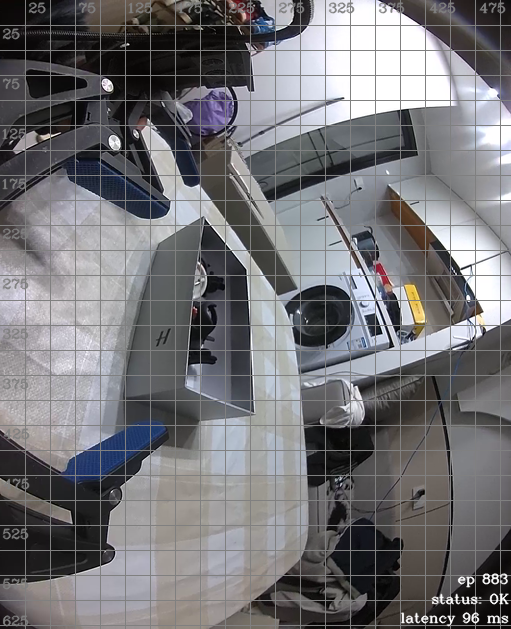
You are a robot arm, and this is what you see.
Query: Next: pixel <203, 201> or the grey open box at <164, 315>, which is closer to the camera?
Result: It's the grey open box at <164, 315>.
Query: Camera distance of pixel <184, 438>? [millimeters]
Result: Estimated at 204 millimetres.
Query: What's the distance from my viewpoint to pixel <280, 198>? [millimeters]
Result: Looks like 2244 millimetres.
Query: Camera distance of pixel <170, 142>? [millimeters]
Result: Approximately 181 millimetres.
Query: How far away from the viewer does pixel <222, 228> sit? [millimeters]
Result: It's 452 millimetres away.
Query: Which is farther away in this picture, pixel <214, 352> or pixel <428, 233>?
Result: I think pixel <428, 233>.
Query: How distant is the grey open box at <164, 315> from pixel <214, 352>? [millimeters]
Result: ~97 millimetres
